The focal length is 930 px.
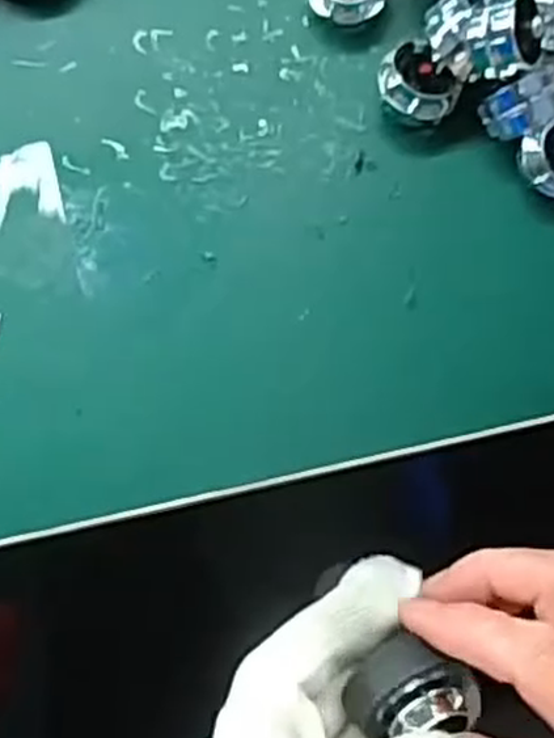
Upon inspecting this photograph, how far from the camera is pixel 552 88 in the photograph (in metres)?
0.27

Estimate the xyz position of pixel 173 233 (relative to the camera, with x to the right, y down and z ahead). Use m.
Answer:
(-0.032, -0.041, 0.288)

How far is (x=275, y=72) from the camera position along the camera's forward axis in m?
0.30

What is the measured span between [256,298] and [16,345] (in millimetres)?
74

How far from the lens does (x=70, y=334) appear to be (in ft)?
0.93

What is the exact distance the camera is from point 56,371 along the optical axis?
280 mm

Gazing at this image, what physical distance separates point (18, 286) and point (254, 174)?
0.08 meters

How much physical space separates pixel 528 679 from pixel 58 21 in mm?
244

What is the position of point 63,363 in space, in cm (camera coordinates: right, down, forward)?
(-6.4, -0.1, 28.1)

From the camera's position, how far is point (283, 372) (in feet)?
0.93

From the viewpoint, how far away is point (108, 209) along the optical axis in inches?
11.45

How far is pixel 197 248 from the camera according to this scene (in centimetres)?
28.7

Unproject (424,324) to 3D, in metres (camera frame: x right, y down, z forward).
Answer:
(0.045, -0.013, 0.283)

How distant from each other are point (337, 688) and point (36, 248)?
0.529 ft

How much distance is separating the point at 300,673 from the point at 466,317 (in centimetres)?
11.5

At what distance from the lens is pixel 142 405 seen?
0.910ft

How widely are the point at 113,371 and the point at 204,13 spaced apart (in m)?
0.12

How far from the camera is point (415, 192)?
11.30 inches
